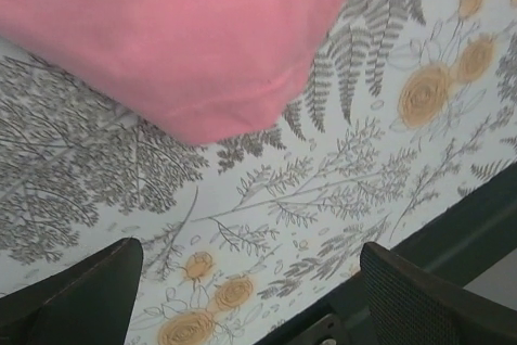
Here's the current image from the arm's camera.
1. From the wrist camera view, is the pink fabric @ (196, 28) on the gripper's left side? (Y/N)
Y
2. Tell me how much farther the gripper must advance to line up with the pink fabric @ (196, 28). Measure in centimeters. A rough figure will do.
around 6 centimeters
